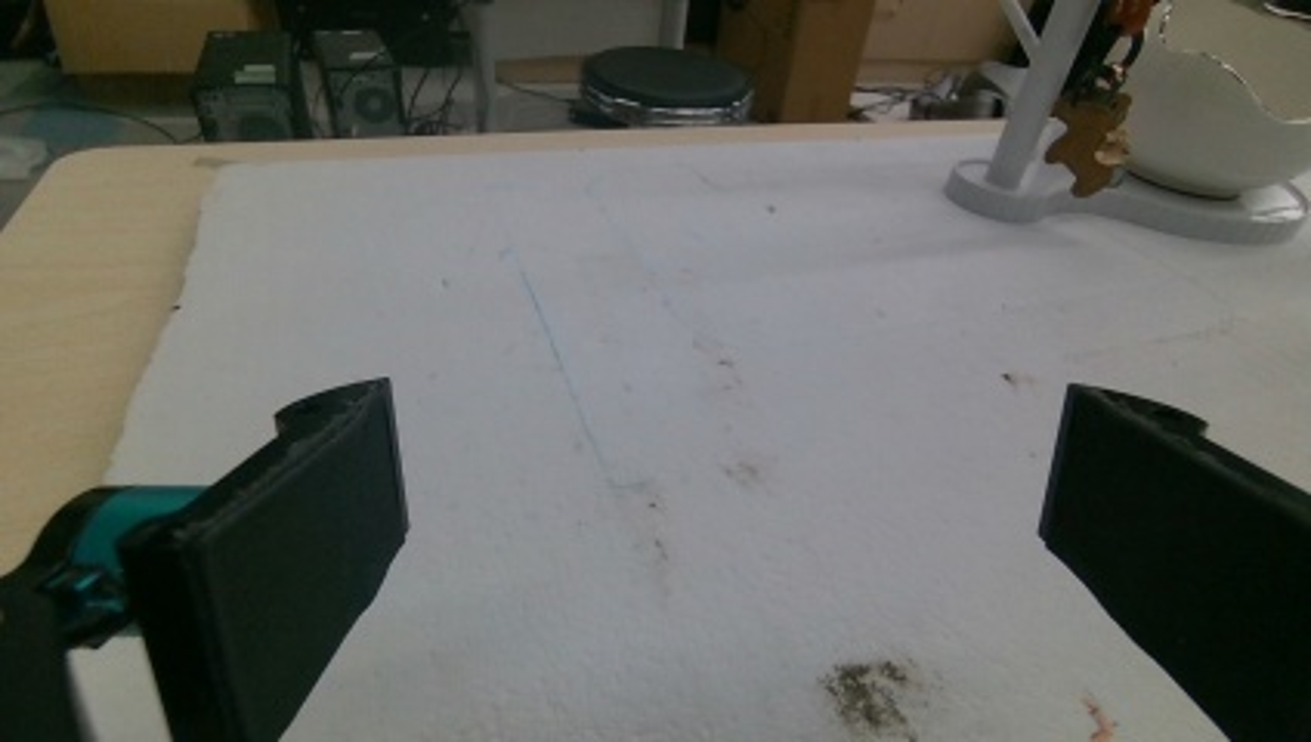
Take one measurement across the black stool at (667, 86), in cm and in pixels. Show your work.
Actual span ≈ 29.4 cm
Endpoints: (582, 86), (749, 86)
Span in pixels = 749 − 582 = 167 px
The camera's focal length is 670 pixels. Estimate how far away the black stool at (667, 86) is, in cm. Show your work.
Distance = focal length × actual span ÷ span in pixels = 670 × 29.4 ÷ 167 = 118.0 cm
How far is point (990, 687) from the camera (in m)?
0.164
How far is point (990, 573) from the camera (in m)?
0.191
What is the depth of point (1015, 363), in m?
0.274
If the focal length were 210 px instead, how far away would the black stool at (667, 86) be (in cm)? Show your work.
Distance = focal length × actual span ÷ span in pixels = 210 × 29.4 ÷ 167 = 37.0 cm
